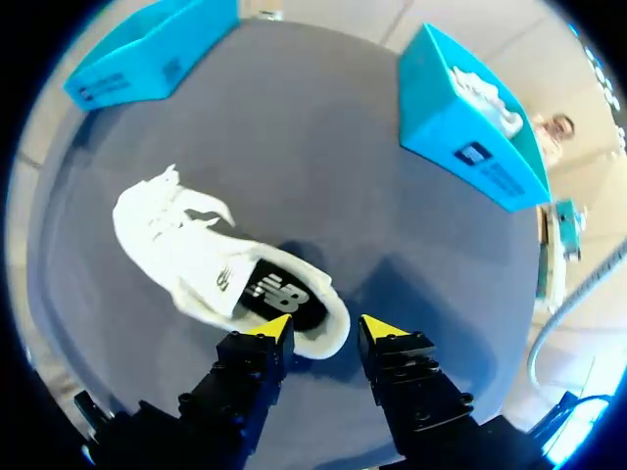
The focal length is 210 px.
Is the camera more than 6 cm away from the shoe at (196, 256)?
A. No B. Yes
B

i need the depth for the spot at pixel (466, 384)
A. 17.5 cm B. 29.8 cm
B

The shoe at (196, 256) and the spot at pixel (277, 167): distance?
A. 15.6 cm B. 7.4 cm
A

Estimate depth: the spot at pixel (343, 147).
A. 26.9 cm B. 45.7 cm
A

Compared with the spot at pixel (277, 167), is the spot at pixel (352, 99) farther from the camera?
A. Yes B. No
A

